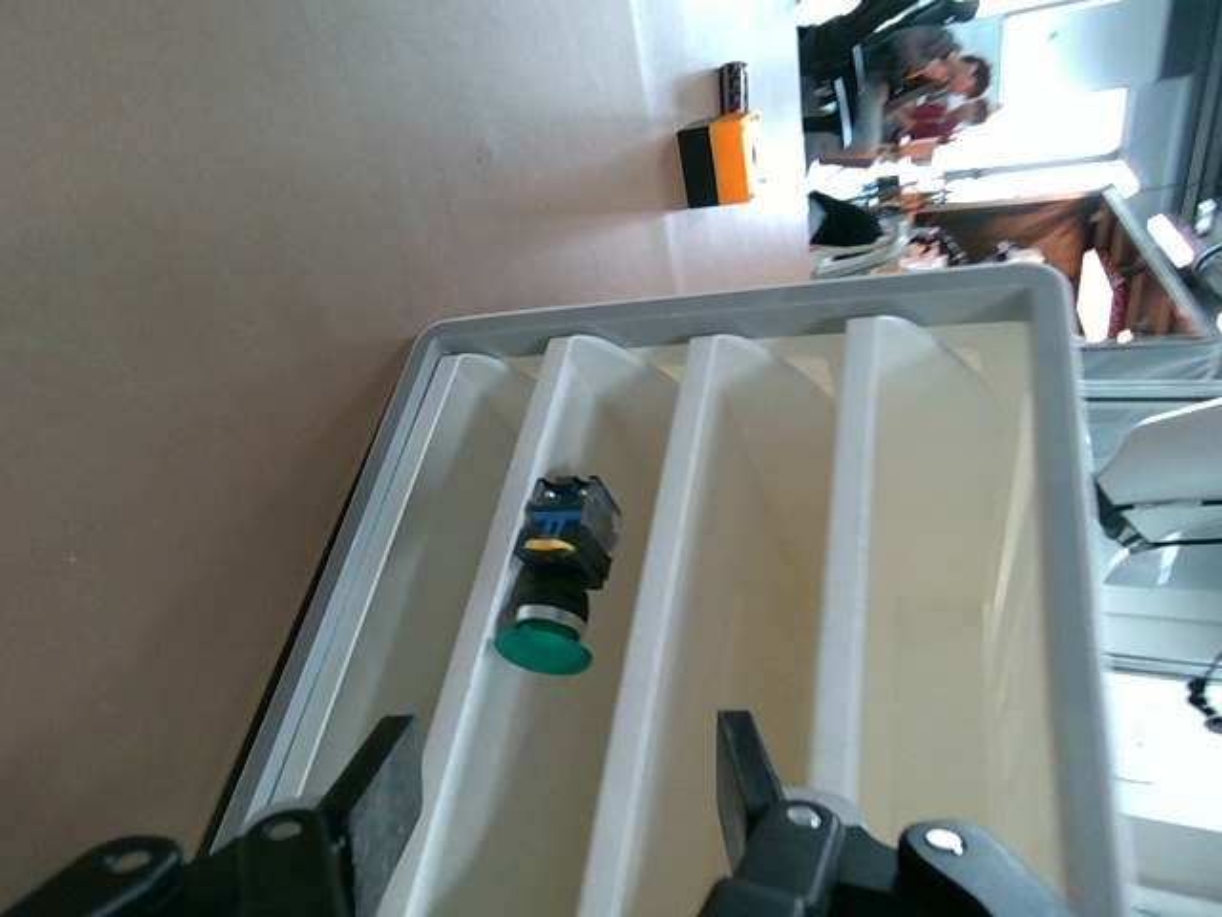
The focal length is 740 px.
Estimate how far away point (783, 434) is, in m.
0.35
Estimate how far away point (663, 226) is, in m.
0.70
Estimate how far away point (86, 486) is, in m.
0.23
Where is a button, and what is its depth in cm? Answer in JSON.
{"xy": [556, 575], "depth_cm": 29.5}
